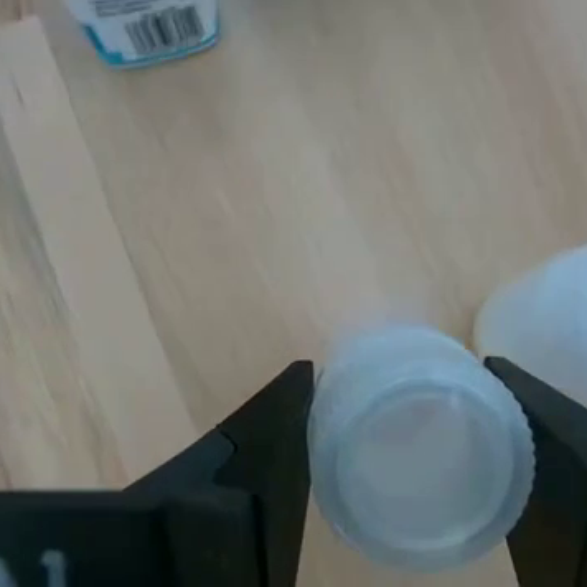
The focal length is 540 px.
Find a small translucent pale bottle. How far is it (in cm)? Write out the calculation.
Pixel: (417, 442)
Opposite edges: (309, 448), (533, 448)
Apparent size = 533 - 309 = 224 px
Actual size ~ 3.3 cm
Depth = focal length * actual size / apparent size = 540 * 3.3 / 224 = 8.0 cm
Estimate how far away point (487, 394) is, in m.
0.078
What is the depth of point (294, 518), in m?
0.092
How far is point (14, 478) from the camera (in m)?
0.270
